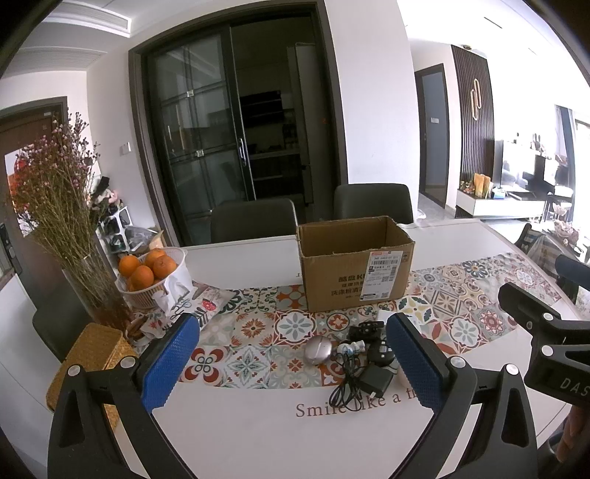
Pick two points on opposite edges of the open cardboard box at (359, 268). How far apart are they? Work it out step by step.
Actual span: about 21.3 cm
Edge pixels: (352, 218), (365, 305)
Apparent span = sqrt((365 - 352)^2 + (305 - 218)^2) = 88 px
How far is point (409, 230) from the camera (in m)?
0.792
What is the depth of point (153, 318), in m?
0.445
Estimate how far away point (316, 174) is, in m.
1.792
